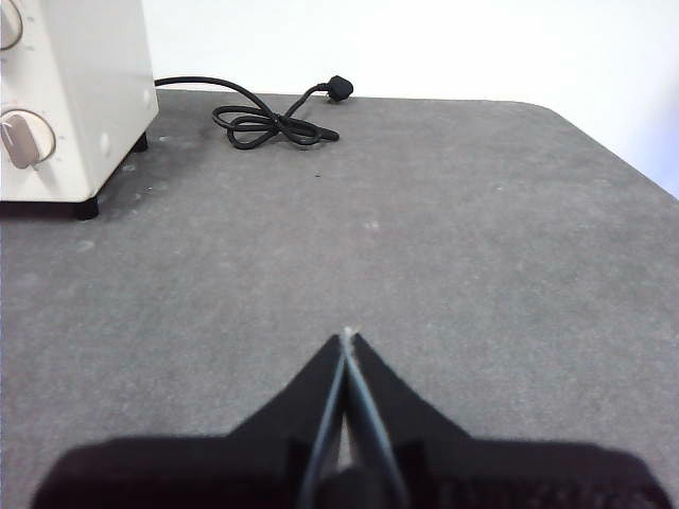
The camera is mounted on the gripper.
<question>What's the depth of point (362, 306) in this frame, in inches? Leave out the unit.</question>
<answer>12.9</answer>
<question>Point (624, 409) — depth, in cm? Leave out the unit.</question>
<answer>27.1</answer>
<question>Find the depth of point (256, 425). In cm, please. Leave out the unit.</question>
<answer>8.2</answer>
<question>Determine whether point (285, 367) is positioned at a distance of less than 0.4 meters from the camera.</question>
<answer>yes</answer>
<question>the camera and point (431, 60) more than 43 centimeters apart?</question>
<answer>yes</answer>
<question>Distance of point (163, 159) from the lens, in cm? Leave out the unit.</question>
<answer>50.5</answer>
